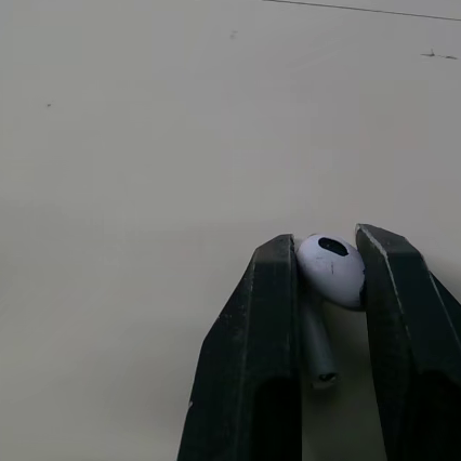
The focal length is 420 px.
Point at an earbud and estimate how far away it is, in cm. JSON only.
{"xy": [332, 266], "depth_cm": 8.6}
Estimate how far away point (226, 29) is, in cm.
16.4
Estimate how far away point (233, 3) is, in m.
0.174
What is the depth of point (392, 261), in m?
0.076
